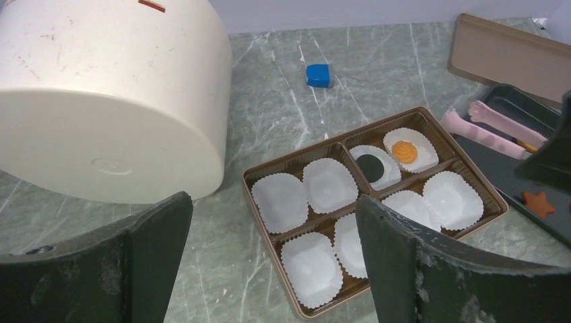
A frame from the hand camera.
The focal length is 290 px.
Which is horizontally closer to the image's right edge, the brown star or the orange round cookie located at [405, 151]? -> the brown star
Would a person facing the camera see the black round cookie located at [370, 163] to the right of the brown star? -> yes
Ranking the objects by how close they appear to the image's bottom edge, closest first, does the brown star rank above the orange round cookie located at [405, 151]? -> yes
